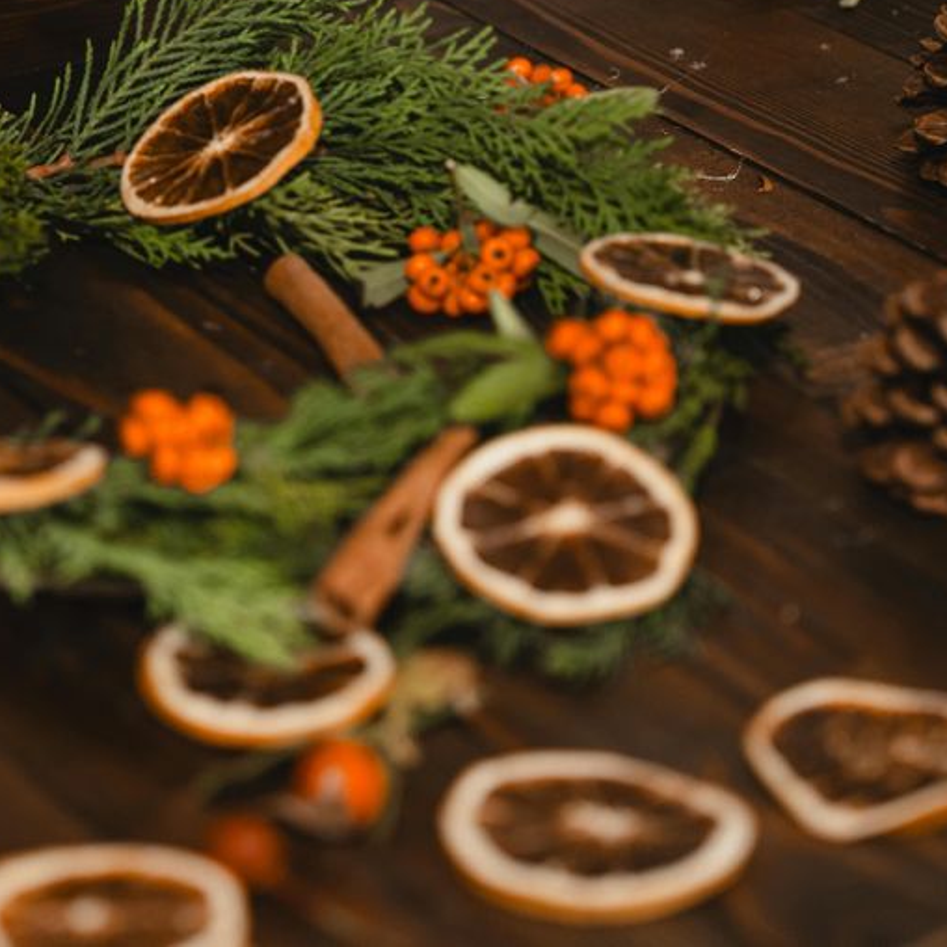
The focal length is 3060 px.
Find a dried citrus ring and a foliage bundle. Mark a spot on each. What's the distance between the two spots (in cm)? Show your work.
Dried citrus ring: pixel (594, 836), depth ≈ 57.8 cm
Foliage bundle: pixel (66, 192), depth ≈ 77.4 cm
Gap across the image ≈ 16.4 cm
Depth gap = 77.4 - 57.8 = 19.6 cm
Straight-line distance = √(gap across the image² + depth gap²) = √(16.4² + 19.6²) = 25.6 cm
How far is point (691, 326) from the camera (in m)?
0.703
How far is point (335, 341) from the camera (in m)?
0.706
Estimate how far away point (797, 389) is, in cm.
70.5
